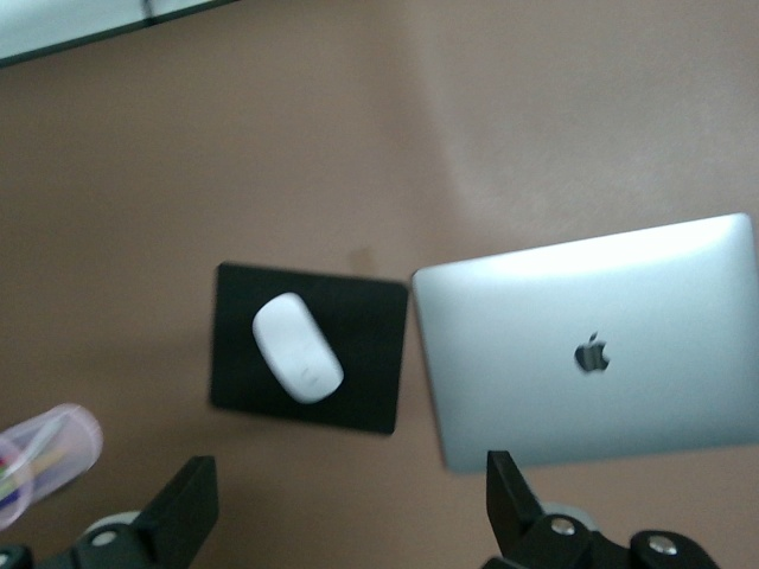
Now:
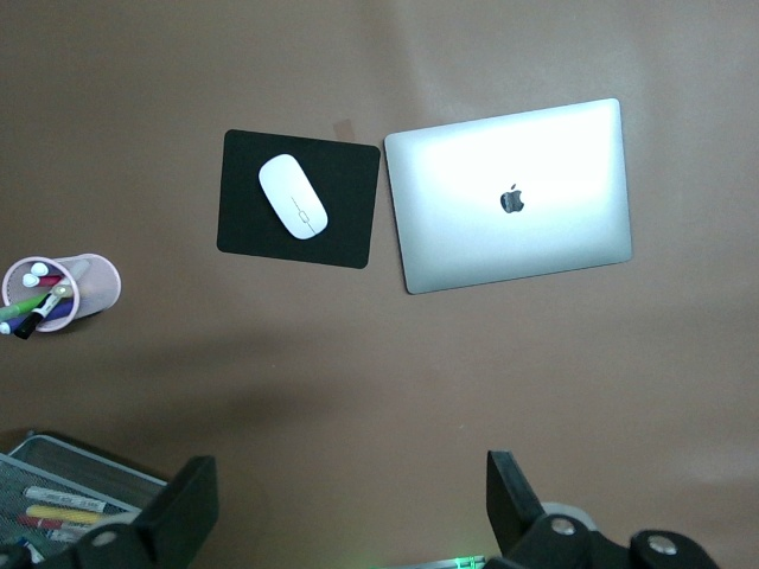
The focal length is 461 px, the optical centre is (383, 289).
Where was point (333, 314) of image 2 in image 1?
[351, 493]
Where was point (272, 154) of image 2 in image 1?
[272, 293]
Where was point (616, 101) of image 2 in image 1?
[744, 217]
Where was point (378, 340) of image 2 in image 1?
[410, 529]
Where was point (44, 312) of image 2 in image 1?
out of view
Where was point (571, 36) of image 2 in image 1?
[672, 130]
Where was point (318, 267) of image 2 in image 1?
[331, 433]
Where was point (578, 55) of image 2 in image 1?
[684, 155]
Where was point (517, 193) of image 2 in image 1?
[599, 346]
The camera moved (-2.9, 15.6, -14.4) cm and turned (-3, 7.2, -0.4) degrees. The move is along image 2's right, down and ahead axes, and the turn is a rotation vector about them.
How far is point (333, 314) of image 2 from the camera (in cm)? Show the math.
In image 1: (351, 493)
Lens distortion: small
With the camera's turn undone = (351, 493) rotated by (3, -7.2, 0.4) degrees = (292, 467)
Disparity in y = 467 - 314 = 153 px
Pixels from centre = 467 - 289 = 178 px
Depth = (focal length * move down - pixels from centre * move ahead) / disparity = (461 * 15.6 - 178 * (-14.4)) / 153 = (7191.6 - (-2563.2)) / 153 = 9754.8 / 153 = 63.8 cm
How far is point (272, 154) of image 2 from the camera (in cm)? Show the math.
In image 1: (272, 293)
Lens distortion: small
With the camera's turn undone = (272, 293) rotated by (3, -7.2, 0.4) degrees = (208, 267)
Disparity in y = 267 - 154 = 113 px
Pixels from centre = 267 - 289 = -22 px
Depth = (focal length * move down - pixels from centre * move ahead) / disparity = (461 * 15.6 - (-22) * (-14.4)) / 113 = (7191.6 - 316.8) / 113 = 6874.8 / 113 = 60.8 cm
